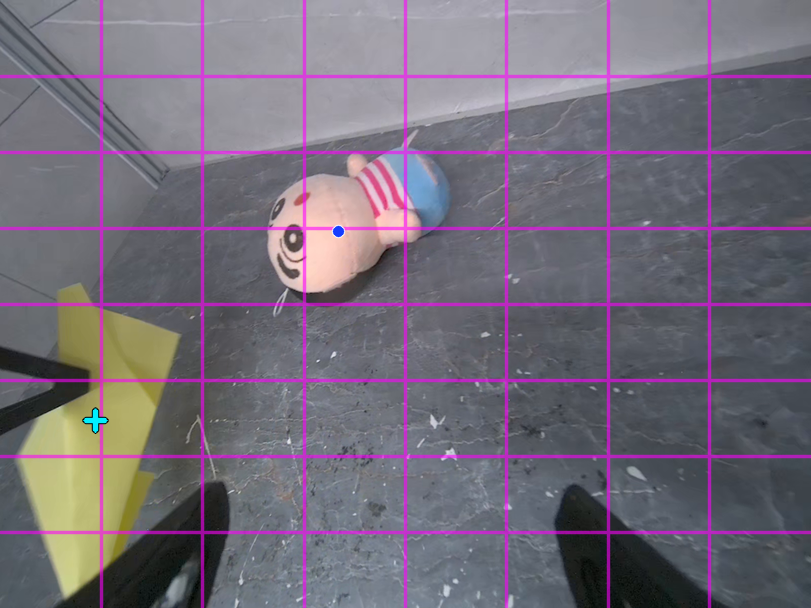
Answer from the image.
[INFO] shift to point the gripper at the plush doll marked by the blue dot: left: 4 centimeters, up: 1 centimeter
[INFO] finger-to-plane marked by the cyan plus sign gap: 25 centimeters
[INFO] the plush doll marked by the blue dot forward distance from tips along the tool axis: 21 centimeters
